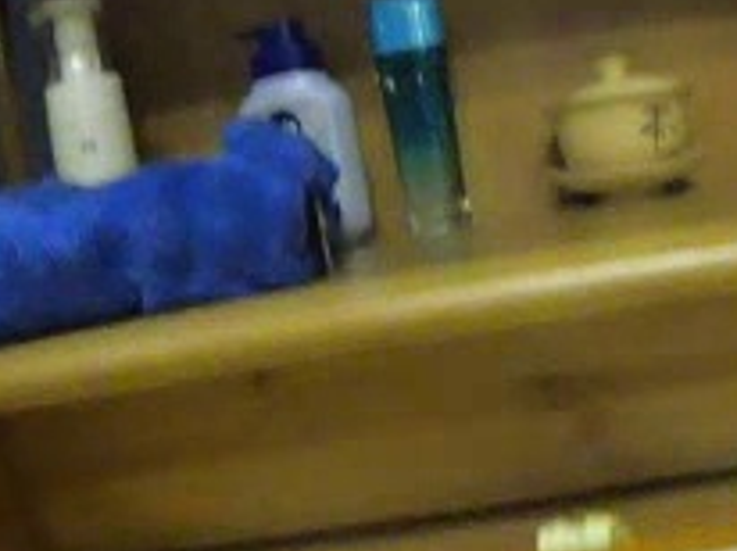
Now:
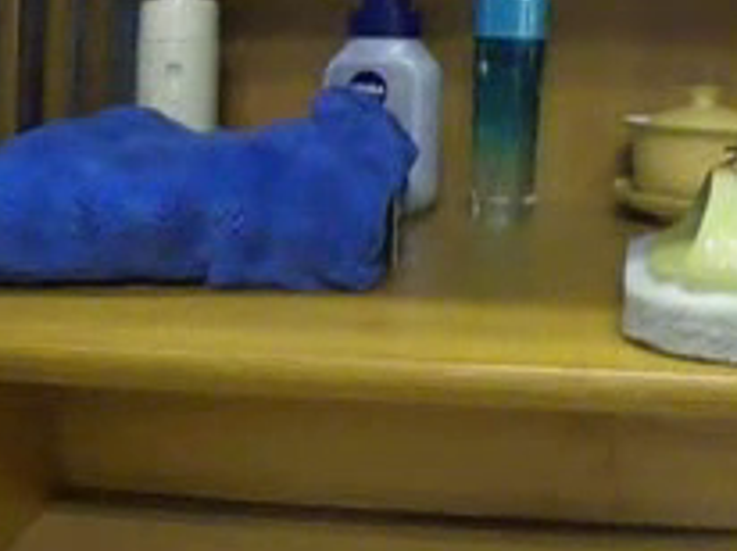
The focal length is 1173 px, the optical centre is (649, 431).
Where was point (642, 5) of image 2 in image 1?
[534, 3]
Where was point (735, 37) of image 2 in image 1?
[631, 14]
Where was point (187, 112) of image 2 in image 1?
[113, 180]
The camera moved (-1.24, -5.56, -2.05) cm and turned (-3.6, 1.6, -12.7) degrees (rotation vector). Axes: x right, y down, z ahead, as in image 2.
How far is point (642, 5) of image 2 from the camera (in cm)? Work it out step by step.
Same point in image 1: (534, 3)
Lens distortion: too large to triangulate
Depth by eye ≈ 64.7 cm
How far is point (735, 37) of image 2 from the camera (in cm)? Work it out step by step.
Same point in image 1: (631, 14)
Lens distortion: too large to triangulate
Depth by eye ≈ 65.8 cm
